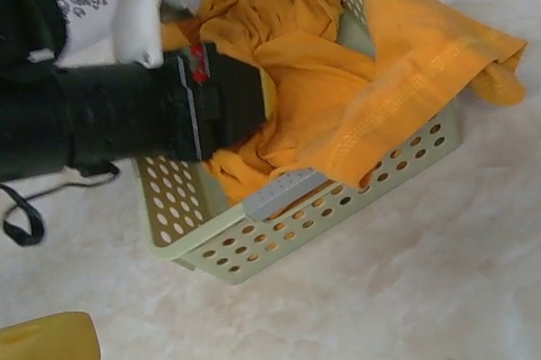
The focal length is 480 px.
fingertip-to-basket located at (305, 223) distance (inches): 9
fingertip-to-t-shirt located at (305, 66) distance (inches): 12
